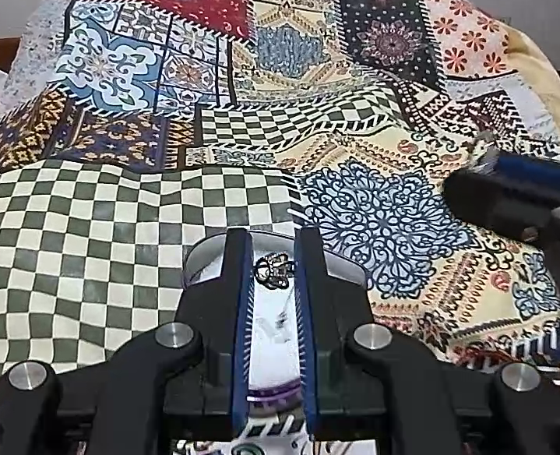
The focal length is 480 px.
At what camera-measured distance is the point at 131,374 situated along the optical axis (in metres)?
0.074

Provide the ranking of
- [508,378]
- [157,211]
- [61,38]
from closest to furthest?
[508,378] < [157,211] < [61,38]

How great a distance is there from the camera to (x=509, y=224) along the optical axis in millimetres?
134

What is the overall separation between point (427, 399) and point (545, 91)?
0.686 metres

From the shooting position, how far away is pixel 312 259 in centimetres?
11.0

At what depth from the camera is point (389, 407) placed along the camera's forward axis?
72 mm

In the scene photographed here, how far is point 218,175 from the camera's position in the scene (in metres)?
0.335

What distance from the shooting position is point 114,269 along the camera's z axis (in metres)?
0.275

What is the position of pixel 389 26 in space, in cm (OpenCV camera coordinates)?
(17.3, -30.5, 68.1)

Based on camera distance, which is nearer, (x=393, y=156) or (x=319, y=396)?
(x=319, y=396)

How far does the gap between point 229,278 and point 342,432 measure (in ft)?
0.137

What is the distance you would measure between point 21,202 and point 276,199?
17.2cm

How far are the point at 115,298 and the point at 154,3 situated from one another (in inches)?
17.36

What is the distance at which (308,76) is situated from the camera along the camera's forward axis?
0.581 meters

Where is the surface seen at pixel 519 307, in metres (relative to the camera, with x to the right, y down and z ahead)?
(0.141, 0.054, 0.260)

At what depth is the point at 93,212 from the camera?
0.294m

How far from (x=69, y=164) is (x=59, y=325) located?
133mm

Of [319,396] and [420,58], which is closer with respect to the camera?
[319,396]

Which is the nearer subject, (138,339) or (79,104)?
(138,339)

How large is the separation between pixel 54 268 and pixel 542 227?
250mm

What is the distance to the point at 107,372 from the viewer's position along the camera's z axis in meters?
0.075

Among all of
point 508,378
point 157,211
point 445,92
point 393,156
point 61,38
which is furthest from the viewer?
point 445,92

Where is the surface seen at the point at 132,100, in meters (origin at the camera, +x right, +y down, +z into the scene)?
(-0.151, -0.126, 0.461)
